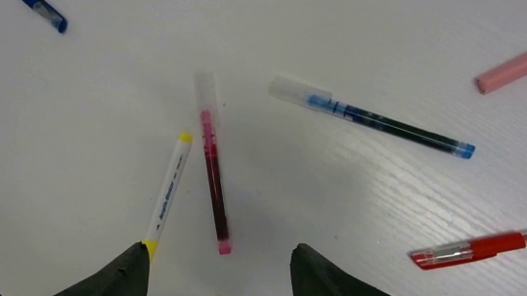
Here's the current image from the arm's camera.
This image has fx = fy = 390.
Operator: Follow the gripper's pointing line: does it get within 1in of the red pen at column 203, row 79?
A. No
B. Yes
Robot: A. No
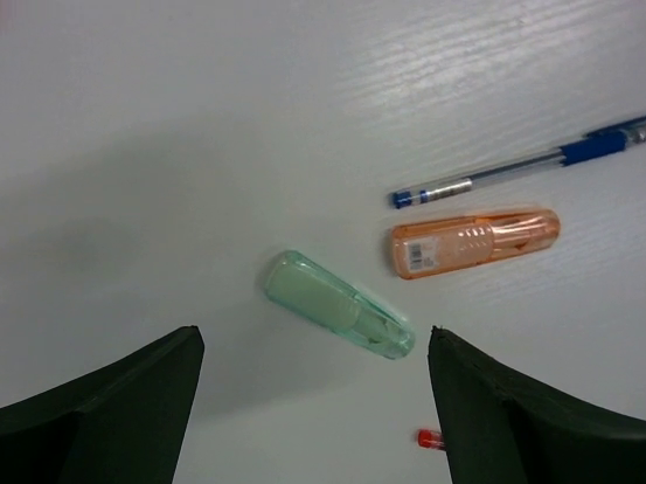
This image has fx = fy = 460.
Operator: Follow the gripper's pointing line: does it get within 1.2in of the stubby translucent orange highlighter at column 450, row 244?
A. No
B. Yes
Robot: A. No
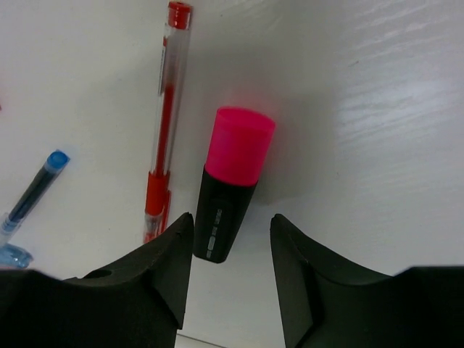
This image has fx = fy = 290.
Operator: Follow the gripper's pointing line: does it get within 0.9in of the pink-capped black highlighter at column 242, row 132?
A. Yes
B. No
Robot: B. No
